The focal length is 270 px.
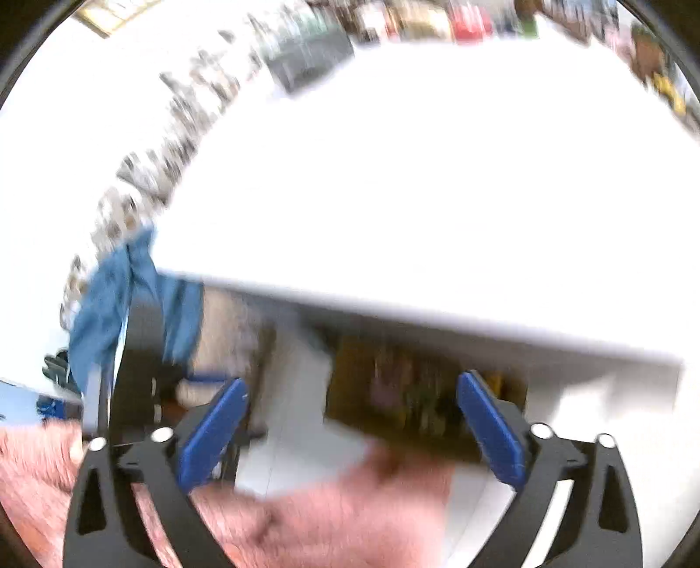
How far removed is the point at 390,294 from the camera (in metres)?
0.18

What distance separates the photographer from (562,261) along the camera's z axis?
13.5 centimetres

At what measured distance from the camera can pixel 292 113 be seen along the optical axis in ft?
1.02

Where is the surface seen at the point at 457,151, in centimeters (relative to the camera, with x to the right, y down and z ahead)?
(8.8, -12.9, 18.8)

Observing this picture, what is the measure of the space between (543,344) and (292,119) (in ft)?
1.26

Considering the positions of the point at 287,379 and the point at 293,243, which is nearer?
the point at 293,243

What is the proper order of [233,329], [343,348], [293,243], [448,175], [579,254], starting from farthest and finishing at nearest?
1. [233,329]
2. [343,348]
3. [293,243]
4. [448,175]
5. [579,254]

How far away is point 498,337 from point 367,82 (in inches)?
13.74

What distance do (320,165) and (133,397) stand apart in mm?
267

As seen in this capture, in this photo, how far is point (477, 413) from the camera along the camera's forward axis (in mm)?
94

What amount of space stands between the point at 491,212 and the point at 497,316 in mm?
76

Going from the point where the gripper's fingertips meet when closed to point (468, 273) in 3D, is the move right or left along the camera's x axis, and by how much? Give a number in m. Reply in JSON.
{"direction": "right", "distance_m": 0.073}

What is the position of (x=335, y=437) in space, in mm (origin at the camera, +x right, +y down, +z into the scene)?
(-61, 471, 862)

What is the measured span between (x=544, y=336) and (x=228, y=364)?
93.3 centimetres

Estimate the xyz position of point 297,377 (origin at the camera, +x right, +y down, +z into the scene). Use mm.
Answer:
(-213, 283, 992)

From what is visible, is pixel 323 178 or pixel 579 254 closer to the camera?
pixel 579 254

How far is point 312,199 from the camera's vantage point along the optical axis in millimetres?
233

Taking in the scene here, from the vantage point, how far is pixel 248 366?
948 mm

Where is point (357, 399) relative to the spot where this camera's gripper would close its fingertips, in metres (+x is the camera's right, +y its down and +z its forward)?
(0.011, 0.221, 0.564)

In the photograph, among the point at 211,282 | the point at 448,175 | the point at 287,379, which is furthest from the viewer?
the point at 287,379

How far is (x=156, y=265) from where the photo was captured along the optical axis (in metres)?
0.34

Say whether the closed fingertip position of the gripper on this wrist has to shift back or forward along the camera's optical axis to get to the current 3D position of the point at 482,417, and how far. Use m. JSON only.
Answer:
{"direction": "back", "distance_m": 0.040}

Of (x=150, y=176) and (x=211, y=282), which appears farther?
(x=150, y=176)

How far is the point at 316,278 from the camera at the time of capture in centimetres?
20.6

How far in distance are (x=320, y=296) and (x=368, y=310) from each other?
0.130 ft

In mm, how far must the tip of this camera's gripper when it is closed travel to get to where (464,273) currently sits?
96

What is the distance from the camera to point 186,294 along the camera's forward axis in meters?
0.74
